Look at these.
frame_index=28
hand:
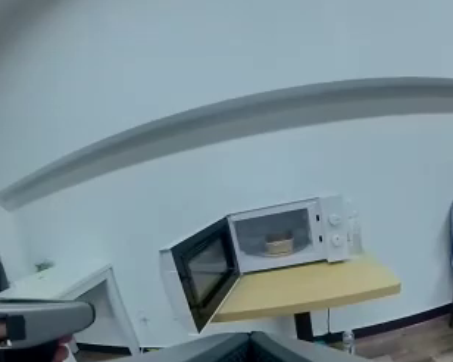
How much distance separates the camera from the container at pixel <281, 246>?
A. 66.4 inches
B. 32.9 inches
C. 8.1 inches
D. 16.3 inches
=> B.
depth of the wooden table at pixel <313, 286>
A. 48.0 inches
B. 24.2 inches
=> B.
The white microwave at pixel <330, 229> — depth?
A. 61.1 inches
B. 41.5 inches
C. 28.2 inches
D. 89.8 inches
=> C.
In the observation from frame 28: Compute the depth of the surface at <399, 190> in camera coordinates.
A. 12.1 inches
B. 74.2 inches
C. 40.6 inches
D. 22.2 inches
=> C.
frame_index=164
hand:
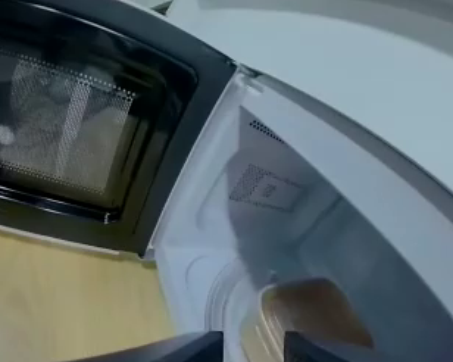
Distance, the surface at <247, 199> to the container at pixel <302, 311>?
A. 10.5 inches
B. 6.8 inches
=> B.
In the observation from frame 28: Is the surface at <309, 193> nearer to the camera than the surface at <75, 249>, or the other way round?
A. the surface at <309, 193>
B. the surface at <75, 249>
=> A.
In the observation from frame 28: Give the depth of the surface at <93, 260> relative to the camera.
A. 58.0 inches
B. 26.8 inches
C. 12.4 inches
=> A.
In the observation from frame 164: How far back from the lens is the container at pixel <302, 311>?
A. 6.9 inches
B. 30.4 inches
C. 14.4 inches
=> A.
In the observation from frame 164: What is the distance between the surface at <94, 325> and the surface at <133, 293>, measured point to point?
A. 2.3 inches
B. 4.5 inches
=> A.
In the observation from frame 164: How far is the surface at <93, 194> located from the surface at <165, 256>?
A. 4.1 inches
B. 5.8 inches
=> A.
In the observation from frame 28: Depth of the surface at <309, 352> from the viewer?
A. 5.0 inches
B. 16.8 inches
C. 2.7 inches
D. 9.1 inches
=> C.
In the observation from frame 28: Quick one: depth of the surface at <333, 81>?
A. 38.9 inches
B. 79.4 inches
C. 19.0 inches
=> A.
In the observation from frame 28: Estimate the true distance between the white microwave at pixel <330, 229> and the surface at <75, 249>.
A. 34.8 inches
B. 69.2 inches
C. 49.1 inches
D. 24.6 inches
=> B.
